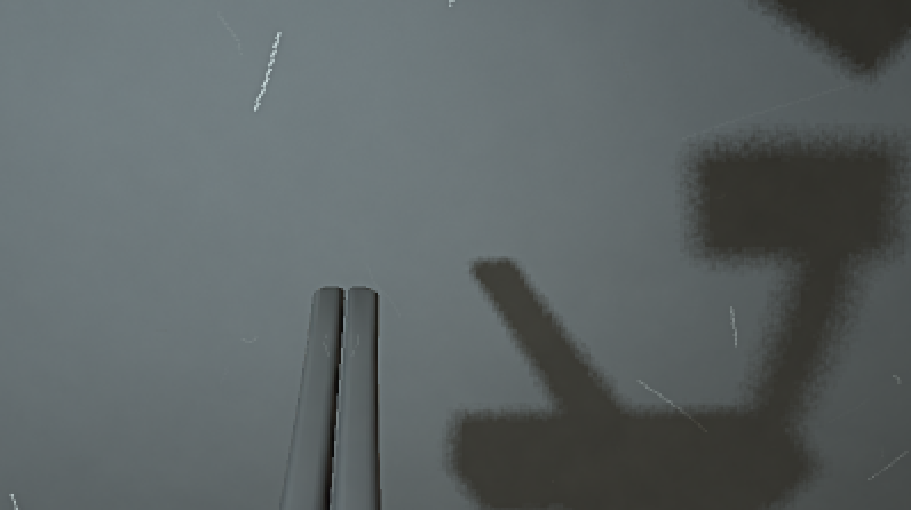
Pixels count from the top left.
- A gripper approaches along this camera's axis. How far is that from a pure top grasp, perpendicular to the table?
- around 36°
